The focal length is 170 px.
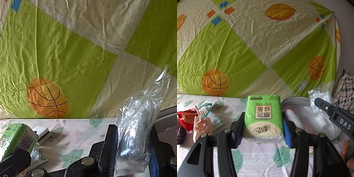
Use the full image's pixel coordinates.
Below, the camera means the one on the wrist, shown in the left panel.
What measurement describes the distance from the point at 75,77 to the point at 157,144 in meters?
0.343

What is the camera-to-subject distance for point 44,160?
0.331 metres

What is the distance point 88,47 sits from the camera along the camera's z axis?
36.9 centimetres

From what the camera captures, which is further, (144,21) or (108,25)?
(108,25)

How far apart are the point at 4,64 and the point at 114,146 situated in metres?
0.513

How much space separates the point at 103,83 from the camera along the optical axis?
0.408 metres

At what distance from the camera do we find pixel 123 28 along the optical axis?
321mm

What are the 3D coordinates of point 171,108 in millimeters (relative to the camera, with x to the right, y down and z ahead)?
(151, 37, 274)

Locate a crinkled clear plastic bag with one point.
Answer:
(141, 119)

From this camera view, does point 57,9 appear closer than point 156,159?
No

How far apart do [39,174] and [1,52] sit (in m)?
0.514

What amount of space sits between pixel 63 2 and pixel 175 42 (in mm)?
273

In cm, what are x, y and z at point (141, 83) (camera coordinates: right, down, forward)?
(12.7, -1.3, 37.8)

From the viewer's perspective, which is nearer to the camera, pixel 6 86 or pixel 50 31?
pixel 50 31

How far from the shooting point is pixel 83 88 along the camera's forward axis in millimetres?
430

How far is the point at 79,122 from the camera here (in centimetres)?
46.9

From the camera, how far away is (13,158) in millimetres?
130

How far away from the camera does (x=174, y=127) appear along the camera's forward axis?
0.932 ft
